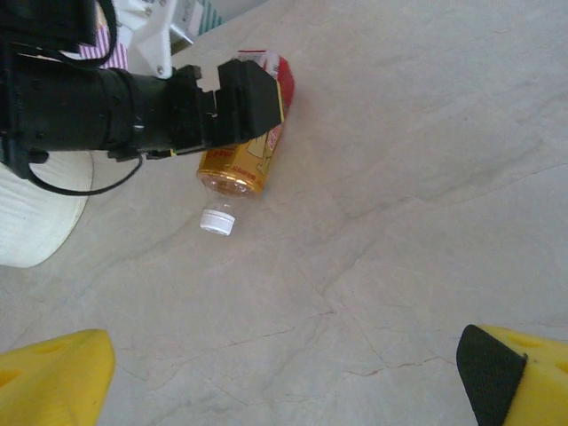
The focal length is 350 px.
The distance from the fingertips to the bottle is 23.8 centimetres.
